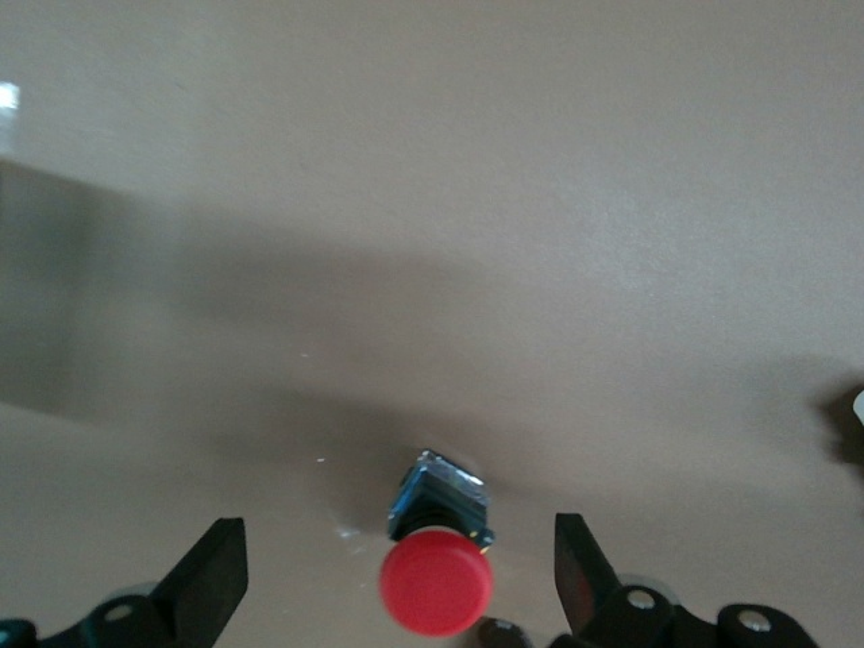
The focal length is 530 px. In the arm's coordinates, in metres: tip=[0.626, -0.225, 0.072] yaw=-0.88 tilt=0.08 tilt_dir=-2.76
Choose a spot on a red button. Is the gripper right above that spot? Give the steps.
Red button: pixel (436, 574)
Where the gripper would land: (418, 431)
Offset right in the picture ~ 0.010 m
Offset up in the picture ~ -0.029 m
Picture right, in the arm's axes = (cos(yaw), sin(yaw)) = (cos(-0.88), sin(-0.88)) = (0.637, -0.771)
Picture up, in the arm's axes = (-sin(yaw), cos(yaw)) = (0.771, 0.637)
Move = offset right * picture right + offset up * picture up = 0.010 * (0.637, -0.771) + (-0.029) * (0.771, 0.637) = (-0.016, -0.026) m
New position = tip + move = (0.626, -0.225) + (-0.016, -0.026) = (0.610, -0.251) m
Distance to move = sqrt((-0.016)**2 + (-0.026)**2) = 0.031 m
Lined up (within 0.02 m)? 0.031 >= 0.02, so no
